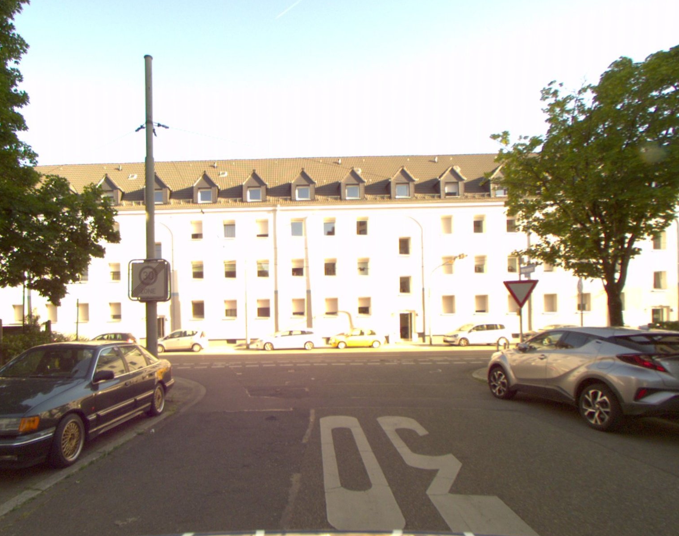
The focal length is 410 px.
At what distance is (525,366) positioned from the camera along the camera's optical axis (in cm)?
823

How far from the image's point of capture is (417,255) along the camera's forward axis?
33.4 metres

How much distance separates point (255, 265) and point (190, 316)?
641 cm

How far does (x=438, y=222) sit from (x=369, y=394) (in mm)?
25930

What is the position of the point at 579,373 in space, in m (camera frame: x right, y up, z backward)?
(3.59, -1.68, -6.93)

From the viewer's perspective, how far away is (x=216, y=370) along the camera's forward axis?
1446cm

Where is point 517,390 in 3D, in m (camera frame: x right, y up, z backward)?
(3.31, -2.40, -8.34)

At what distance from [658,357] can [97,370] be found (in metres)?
7.56

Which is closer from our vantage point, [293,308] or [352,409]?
[352,409]

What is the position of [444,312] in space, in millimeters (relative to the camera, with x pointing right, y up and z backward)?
(7736, -3595, -33480)

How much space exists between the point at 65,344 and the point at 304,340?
18574mm

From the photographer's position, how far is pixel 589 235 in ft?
52.8

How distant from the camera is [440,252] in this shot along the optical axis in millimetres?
33656

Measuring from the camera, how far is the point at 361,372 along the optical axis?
46.0 feet

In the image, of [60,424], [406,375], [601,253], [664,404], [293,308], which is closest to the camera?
[60,424]

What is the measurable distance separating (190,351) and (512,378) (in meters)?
22.8

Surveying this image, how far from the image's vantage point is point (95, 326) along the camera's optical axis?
92.0 ft

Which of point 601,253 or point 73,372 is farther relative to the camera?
point 601,253

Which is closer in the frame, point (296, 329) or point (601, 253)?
point (601, 253)

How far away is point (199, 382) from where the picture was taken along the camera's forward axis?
11620 millimetres

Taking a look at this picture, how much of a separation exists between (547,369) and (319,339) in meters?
20.6

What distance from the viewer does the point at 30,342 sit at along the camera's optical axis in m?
8.45

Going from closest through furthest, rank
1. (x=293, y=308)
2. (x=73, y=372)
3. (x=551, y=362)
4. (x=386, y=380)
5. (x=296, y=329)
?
(x=73, y=372)
(x=551, y=362)
(x=386, y=380)
(x=296, y=329)
(x=293, y=308)
